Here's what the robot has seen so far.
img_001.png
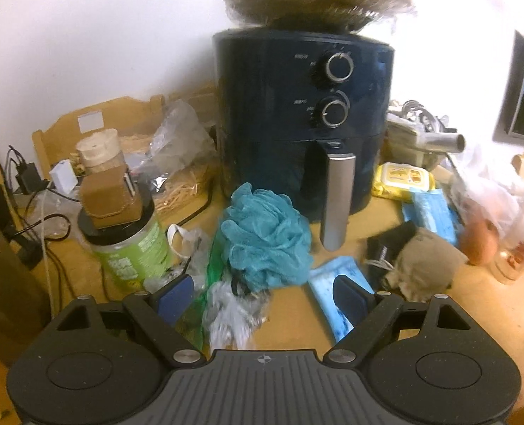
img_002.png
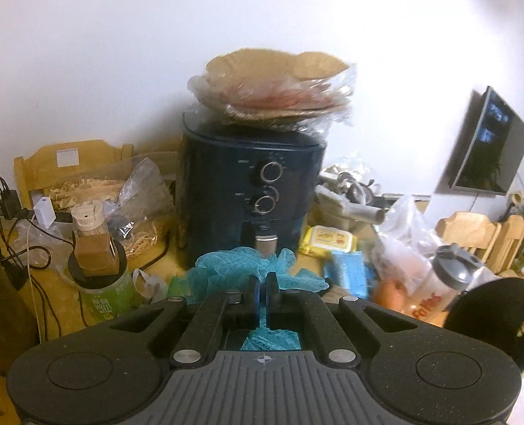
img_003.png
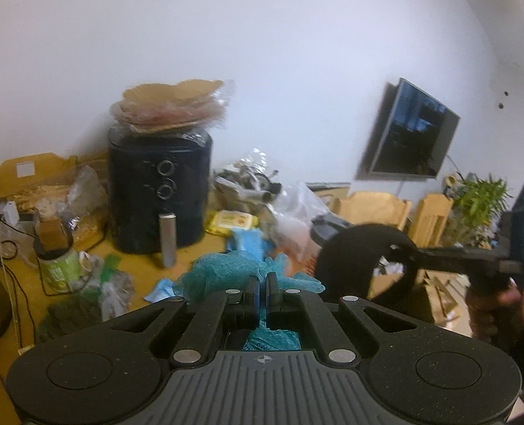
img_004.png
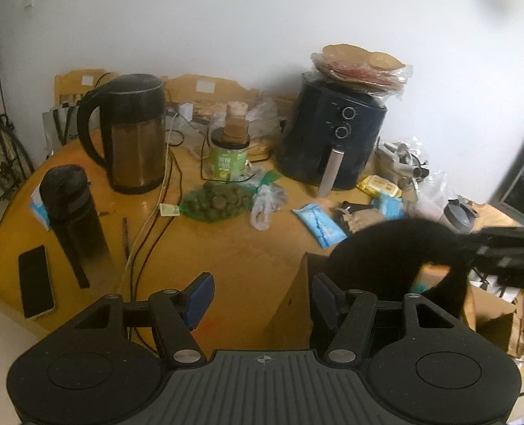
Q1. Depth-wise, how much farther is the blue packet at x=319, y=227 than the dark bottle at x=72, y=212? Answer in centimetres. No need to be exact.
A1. 33

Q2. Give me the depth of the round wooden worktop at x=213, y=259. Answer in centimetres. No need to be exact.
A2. 47

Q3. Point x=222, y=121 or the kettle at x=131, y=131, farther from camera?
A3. point x=222, y=121

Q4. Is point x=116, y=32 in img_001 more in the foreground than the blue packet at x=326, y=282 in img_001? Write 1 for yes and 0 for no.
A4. 0

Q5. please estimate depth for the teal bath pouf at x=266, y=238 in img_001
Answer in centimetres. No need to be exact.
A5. 25

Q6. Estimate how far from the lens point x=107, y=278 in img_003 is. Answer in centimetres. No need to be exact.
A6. 45

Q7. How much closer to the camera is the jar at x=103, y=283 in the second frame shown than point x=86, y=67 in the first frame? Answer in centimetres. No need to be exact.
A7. 15

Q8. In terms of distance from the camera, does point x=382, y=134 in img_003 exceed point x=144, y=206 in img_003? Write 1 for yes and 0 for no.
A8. 1

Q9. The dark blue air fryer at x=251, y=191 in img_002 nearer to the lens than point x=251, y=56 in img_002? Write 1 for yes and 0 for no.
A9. 0

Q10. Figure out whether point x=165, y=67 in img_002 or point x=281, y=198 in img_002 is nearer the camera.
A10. point x=281, y=198 in img_002

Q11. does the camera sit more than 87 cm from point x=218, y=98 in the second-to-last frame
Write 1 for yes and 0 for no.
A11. 0

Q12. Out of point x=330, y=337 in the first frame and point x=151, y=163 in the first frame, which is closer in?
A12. point x=330, y=337 in the first frame

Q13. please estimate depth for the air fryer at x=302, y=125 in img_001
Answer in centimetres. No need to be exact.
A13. 27

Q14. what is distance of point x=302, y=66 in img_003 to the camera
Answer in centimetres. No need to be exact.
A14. 87

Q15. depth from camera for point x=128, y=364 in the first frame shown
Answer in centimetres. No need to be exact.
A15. 5

